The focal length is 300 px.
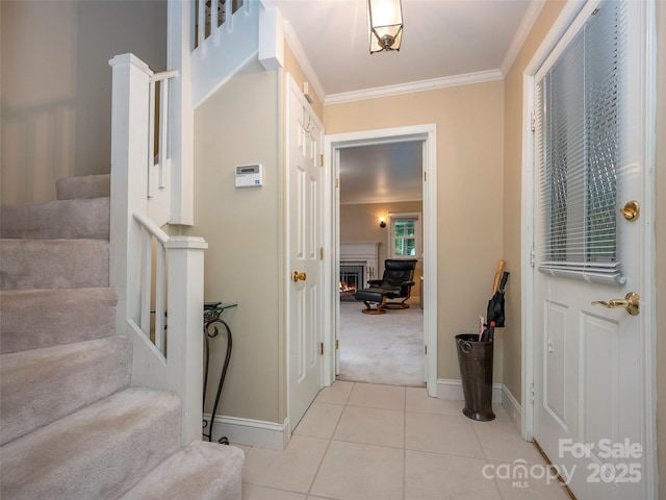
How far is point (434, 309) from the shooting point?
7.66ft

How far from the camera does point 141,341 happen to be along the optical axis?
4.39 feet

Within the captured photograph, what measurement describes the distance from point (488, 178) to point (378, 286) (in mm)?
4150

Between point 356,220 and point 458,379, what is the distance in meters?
5.91

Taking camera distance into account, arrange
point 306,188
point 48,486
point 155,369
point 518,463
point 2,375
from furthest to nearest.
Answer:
point 306,188 > point 518,463 > point 155,369 > point 2,375 > point 48,486

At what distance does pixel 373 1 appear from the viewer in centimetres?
132

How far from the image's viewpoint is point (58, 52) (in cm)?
237

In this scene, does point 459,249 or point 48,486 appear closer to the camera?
point 48,486

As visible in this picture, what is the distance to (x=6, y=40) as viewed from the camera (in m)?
2.24

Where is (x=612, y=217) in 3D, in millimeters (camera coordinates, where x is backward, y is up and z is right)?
(-1075, 117, 999)

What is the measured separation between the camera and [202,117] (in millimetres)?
1841

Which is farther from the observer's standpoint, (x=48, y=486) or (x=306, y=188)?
(x=306, y=188)

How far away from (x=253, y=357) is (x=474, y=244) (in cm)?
175

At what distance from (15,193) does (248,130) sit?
6.37ft

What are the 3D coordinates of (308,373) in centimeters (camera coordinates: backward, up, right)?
(-214, -88, -17)

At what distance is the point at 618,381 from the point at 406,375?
186 centimetres

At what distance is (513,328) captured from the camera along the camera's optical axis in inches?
77.8

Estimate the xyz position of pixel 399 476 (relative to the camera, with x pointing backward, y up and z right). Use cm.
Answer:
(-145, -109, 32)

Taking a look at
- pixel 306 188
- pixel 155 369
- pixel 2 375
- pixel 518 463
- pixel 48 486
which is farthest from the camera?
pixel 306 188

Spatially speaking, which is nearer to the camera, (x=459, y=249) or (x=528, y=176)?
(x=528, y=176)

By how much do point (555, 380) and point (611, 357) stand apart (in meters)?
0.50

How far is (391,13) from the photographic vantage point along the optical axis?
1.31 m

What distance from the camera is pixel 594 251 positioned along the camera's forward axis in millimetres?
1174
